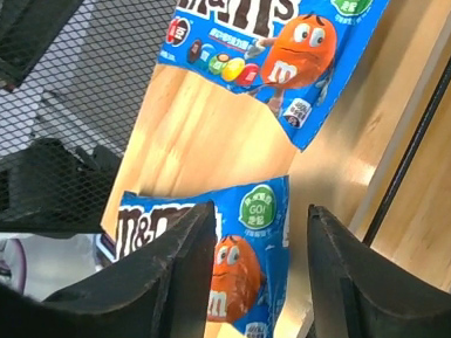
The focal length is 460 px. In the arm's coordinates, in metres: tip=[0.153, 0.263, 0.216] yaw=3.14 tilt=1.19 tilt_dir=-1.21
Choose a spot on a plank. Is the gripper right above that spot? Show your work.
Plank: pixel (200, 138)
Spot straight below the gripper: (280, 215)
Error right in the picture: about -0.067 m
Error up in the picture: about 0.041 m
Picture right, in the arm's axes = (cos(yaw), sin(yaw)) = (cos(3.14), sin(3.14)) = (-1.000, 0.002)
Picture up, in the arm's axes = (-sin(yaw), cos(yaw)) = (-0.002, -1.000)
Move = error right * picture right + error up * picture up = -0.067 * (-1.000, 0.002) + 0.041 * (-0.002, -1.000) = (0.067, -0.041) m
Target = tip + move = (0.153, 0.263) + (0.067, -0.041) = (0.220, 0.222) m
Distance to move = sqrt(0.067^2 + (-0.041)^2) = 0.079 m
Lined up (within 0.02 m)? 0.079 >= 0.02, so no
